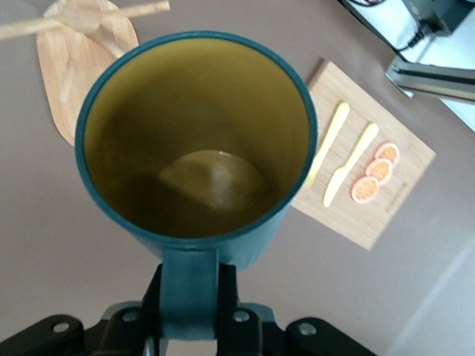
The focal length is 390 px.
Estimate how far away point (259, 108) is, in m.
0.170
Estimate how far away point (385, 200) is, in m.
0.770
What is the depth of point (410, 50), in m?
0.702
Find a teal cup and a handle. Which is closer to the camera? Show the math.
Teal cup: pixel (197, 124), depth ~ 19.8 cm
Handle: pixel (190, 271), depth ~ 12.4 cm
Depths: 12.4 < 19.8
Answer: handle
